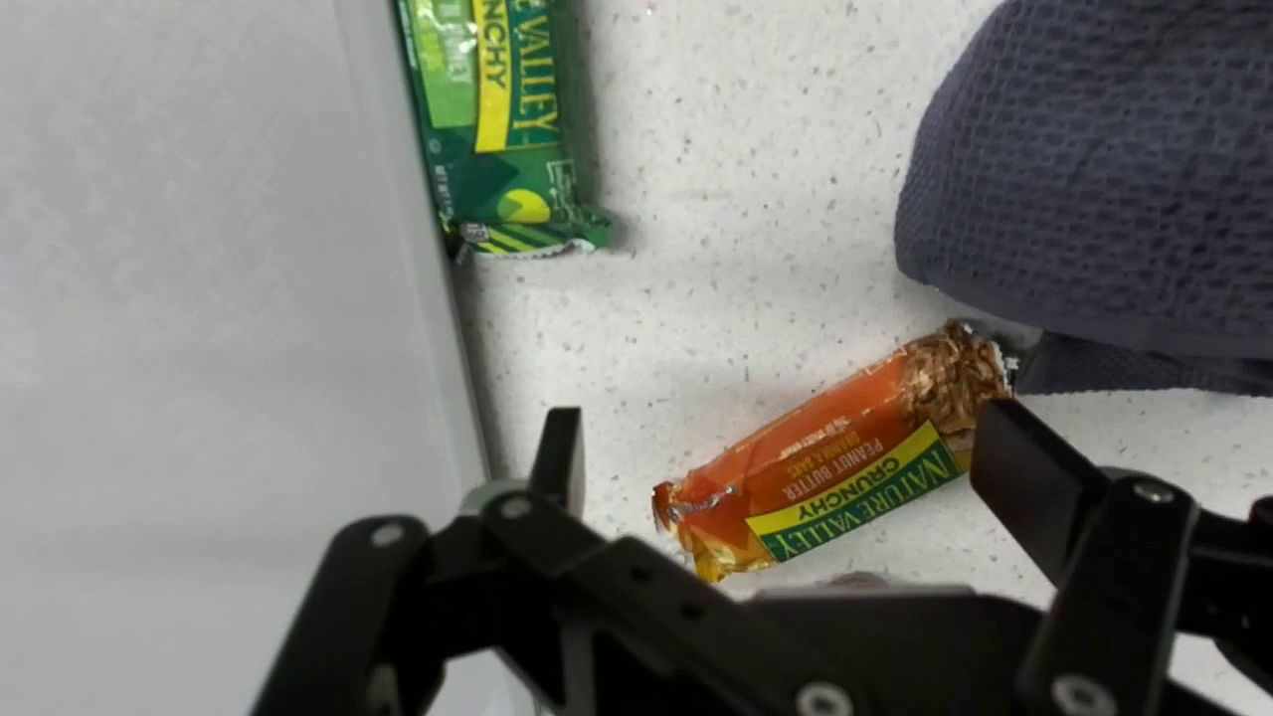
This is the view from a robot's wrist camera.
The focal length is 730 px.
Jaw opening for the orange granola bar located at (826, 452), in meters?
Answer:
0.043 m.
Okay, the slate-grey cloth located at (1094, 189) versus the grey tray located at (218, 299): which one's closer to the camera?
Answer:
The slate-grey cloth.
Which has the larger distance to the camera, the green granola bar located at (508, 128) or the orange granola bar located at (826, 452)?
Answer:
The orange granola bar.
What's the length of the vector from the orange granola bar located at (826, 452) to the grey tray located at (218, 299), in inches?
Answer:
7.8 in.
